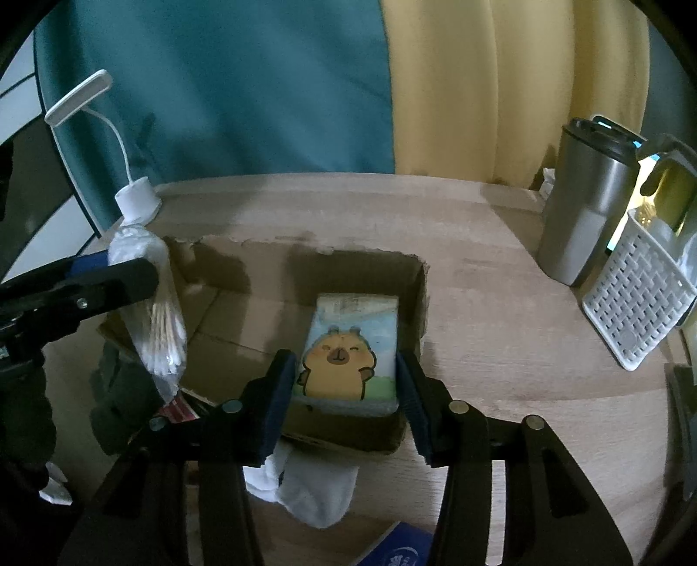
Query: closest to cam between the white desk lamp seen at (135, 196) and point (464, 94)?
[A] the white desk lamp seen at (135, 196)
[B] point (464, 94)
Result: [B]
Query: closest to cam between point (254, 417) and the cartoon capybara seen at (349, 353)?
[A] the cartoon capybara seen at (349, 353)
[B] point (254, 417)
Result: [B]
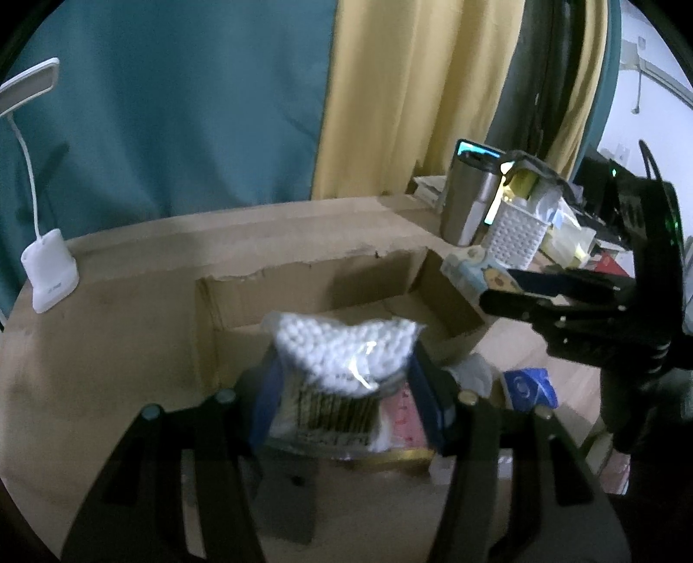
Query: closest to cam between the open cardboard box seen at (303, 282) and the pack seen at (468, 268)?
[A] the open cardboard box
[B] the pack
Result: [B]
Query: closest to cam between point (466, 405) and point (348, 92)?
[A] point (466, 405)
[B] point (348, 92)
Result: [A]
